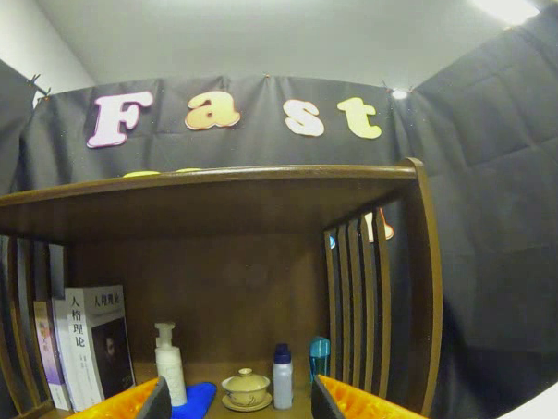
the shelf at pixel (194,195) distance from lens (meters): 0.292
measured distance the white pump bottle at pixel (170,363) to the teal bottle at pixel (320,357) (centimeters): 25.1
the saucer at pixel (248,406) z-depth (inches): 15.2
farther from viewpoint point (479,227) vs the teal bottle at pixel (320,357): point (479,227)
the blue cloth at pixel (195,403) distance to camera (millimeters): 391
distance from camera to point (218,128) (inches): 47.8
